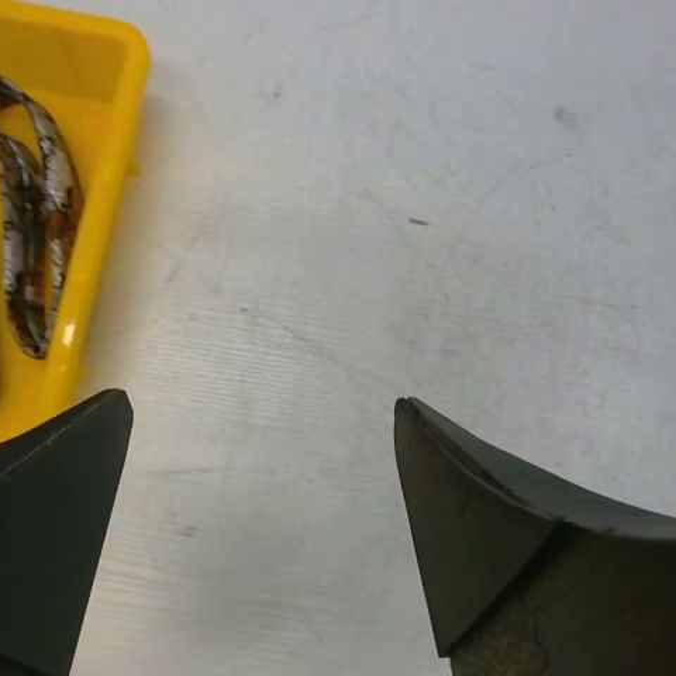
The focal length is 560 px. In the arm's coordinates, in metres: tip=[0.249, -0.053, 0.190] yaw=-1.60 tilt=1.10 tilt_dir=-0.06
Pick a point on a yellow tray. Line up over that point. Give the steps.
Yellow tray: pixel (100, 71)
Going straight down, the gripper lands at: (253, 438)
Offset right in the picture: about -0.093 m
Offset up in the picture: about 0.206 m
Picture right, in the arm's axes = (cos(yaw), sin(yaw)) = (cos(-1.60), sin(-1.60)) = (-0.029, -1.000)
Picture up, in the arm's axes = (-sin(yaw), cos(yaw)) = (1.000, -0.029)
Move = offset right * picture right + offset up * picture up = -0.093 * (-0.029, -1.000) + 0.206 * (1.000, -0.029) = (0.209, 0.087) m
New position = tip + move = (0.249, -0.053) + (0.209, 0.087) = (0.458, 0.034) m
Length of the move = sqrt(0.209^2 + 0.087^2) = 0.226 m
Lined up before moving (within 0.02 m)? 0.226 >= 0.02, so no
